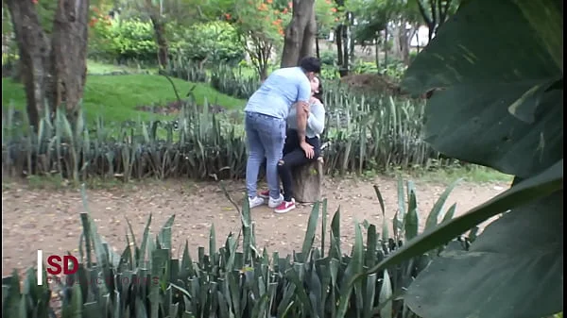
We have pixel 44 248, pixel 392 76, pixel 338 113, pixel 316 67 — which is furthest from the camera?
pixel 392 76

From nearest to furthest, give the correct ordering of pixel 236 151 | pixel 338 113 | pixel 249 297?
pixel 249 297
pixel 236 151
pixel 338 113

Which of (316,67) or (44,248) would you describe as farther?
(316,67)

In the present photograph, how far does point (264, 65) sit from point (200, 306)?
10555 millimetres

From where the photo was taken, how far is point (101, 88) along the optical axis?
34.3 feet

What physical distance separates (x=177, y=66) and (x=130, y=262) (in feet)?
38.4

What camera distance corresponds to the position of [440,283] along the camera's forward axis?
1.66 ft

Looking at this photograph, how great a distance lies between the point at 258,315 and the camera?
2.01 m

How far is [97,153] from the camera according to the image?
5.16m

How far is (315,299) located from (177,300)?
48 centimetres

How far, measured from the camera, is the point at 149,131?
5.47 metres

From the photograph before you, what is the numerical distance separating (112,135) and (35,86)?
890mm

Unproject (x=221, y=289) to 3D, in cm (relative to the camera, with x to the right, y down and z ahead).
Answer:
(-21, 44, 209)

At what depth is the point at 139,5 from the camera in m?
12.4

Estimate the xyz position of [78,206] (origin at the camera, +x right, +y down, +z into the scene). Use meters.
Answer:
(-1.55, 0.36, 4.72)

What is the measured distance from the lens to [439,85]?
1.73ft

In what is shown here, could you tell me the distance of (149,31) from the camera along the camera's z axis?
1978cm

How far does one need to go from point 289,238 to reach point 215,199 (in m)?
1.06

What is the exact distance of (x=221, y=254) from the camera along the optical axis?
2.33 m

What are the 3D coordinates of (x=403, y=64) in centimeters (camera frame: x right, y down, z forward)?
(317, -251, 1659)

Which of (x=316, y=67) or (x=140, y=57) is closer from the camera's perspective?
(x=316, y=67)

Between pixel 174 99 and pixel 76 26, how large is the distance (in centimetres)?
458

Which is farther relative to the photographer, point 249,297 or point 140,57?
point 140,57
